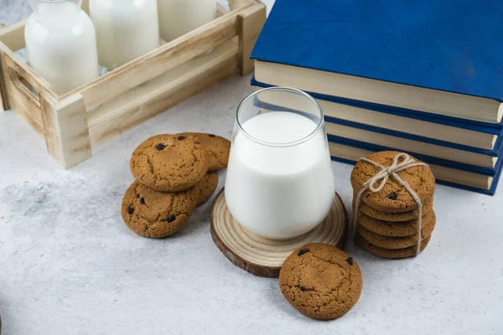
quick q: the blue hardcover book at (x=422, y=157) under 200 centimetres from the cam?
Yes.

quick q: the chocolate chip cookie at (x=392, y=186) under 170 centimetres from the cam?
Yes.

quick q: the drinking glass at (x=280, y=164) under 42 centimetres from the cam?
No.

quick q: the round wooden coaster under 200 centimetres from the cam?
Yes.

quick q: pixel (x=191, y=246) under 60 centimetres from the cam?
No.

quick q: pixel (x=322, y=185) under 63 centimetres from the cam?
No.

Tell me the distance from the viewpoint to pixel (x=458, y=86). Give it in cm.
97.7 centimetres.

